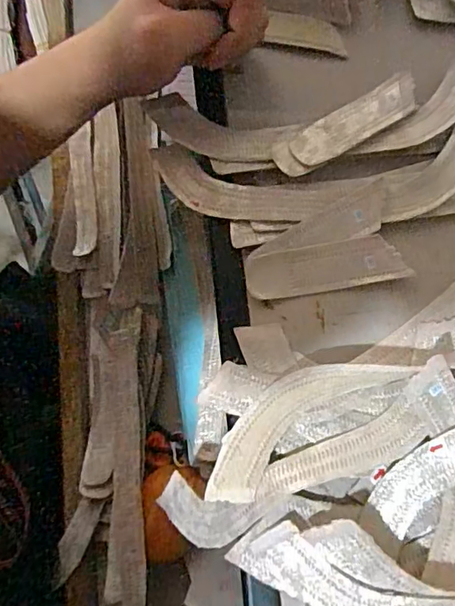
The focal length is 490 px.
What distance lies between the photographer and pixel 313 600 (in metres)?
0.25

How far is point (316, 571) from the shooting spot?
0.822ft

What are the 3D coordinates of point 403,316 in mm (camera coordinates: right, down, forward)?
(107, 7, 277)

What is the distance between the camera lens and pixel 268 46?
332mm

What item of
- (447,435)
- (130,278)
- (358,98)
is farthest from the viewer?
(130,278)

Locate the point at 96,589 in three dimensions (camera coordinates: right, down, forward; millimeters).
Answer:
(-83, 197, 381)

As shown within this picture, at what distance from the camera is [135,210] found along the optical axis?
1.402 feet

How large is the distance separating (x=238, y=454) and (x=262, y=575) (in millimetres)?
61

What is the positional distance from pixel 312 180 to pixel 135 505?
25.3 centimetres

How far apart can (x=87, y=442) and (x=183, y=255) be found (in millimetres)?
159

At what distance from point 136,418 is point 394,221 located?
0.767 ft

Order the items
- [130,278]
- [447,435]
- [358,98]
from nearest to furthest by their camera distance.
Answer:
1. [447,435]
2. [358,98]
3. [130,278]

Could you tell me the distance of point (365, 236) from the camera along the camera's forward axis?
28.4cm

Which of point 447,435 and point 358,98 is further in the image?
point 358,98

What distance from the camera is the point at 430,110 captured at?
0.962ft

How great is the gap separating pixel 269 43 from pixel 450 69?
0.12 meters

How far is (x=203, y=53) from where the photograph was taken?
11.15 inches

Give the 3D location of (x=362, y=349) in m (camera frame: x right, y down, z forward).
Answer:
(0.082, 0.026, 0.279)

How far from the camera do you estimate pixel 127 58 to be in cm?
29.4

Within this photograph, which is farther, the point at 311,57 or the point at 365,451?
the point at 311,57

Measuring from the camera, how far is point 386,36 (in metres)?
0.31

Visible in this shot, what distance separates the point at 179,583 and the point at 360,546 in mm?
179
